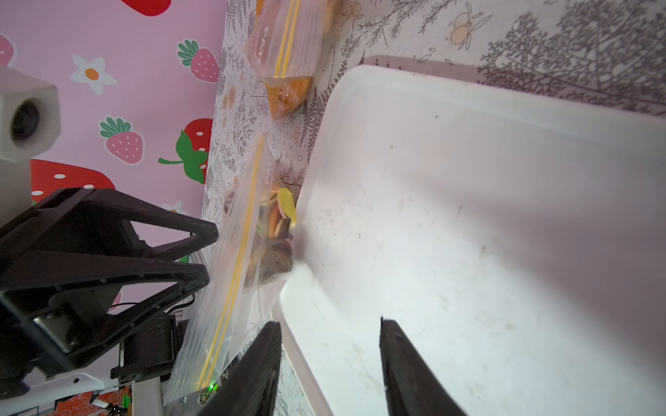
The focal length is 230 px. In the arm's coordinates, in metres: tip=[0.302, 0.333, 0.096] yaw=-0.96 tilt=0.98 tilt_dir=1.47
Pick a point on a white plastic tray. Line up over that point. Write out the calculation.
White plastic tray: pixel (482, 207)
Spot straight below the gripper: (424, 299)
Error right in the image ≈ 0.035 m
Error up in the image ≈ 0.052 m
Image right, in the arm's axes = (cos(yaw), sin(yaw)) = (cos(-0.96), sin(-0.96)) = (0.574, -0.819)
Image up, in the arm's axes = (-sin(yaw), cos(yaw)) = (0.819, 0.574)
Move = error right × image right + error up × image up = 0.035 × (0.574, -0.819) + 0.052 × (0.819, 0.574) = (0.063, 0.001) m
New position = tip + move = (0.302, 0.333) + (0.063, 0.001) = (0.365, 0.334) m
Length of the move = √(0.063² + 0.001²) = 0.063 m
Lined up before moving (within 0.02 m)? 0.063 ≥ 0.02, so no
